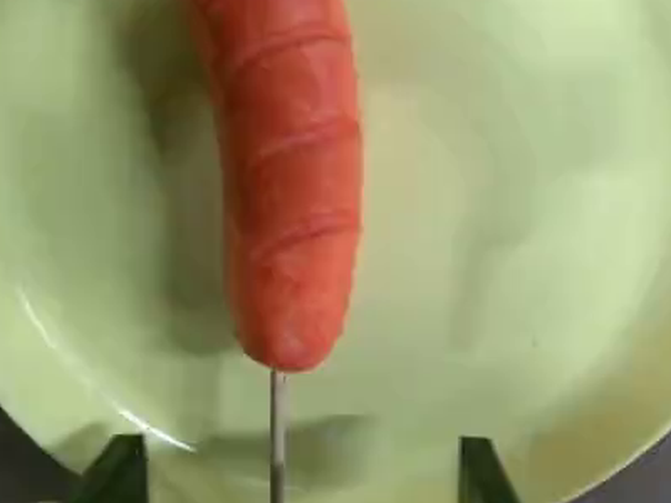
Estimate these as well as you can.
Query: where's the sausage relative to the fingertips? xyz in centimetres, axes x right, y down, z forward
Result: (-0.4, -7.5, -4.2)
